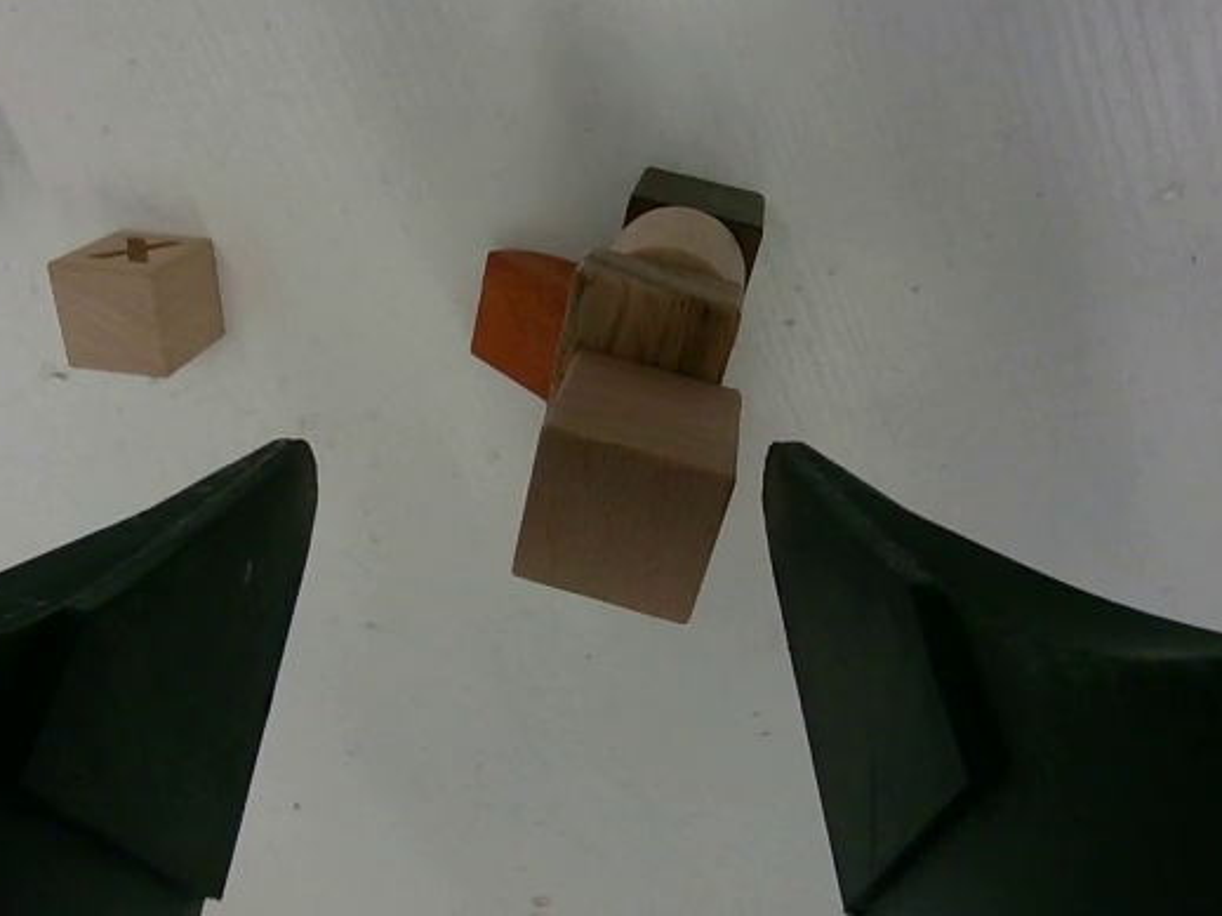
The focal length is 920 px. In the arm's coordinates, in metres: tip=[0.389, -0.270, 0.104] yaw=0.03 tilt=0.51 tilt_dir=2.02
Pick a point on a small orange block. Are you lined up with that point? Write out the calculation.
Small orange block: at (526, 286)
Going straight down, the gripper lands at: (530, 508)
Gap right in the picture ≈ -0.024 m
Gap up in the picture ≈ 0.010 m
Picture right, in the arm's axes = (cos(yaw), sin(yaw)) = (cos(0.03), sin(0.03)) = (1.000, 0.030)
Picture up, in the arm's axes = (-sin(yaw), cos(yaw)) = (-0.030, 1.000)
Move = gap right × picture right + gap up × picture up = -0.024 × (1.000, 0.030) + 0.010 × (-0.030, 1.000) = (-0.024, 0.009) m
Target = tip + move = (0.389, -0.270) + (-0.024, 0.009) = (0.365, -0.261) m
Distance to move = √((-0.024)² + 0.009²) = 0.026 m
Lined up (within 0.02 m)? 0.026 ≥ 0.02, so no
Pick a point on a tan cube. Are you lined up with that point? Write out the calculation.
Tan cube: at (137, 293)
Going straight down, the gripper lands at: (530, 508)
Gap right in the picture ≈ -0.122 m
Gap up in the picture ≈ 0.007 m
Picture right, in the arm's axes = (cos(yaw), sin(yaw)) = (cos(0.03), sin(0.03)) = (1.000, 0.030)
Picture up, in the arm's axes = (-sin(yaw), cos(yaw)) = (-0.030, 1.000)
Move = gap right × picture right + gap up × picture up = -0.122 × (1.000, 0.030) + 0.007 × (-0.030, 1.000) = (-0.122, 0.003) m
Target = tip + move = (0.389, -0.270) + (-0.122, 0.003) = (0.267, -0.267) m
Distance to move = √((-0.122)² + 0.003²) = 0.122 m
Lined up (within 0.02 m)? 0.122 ≥ 0.02, so no
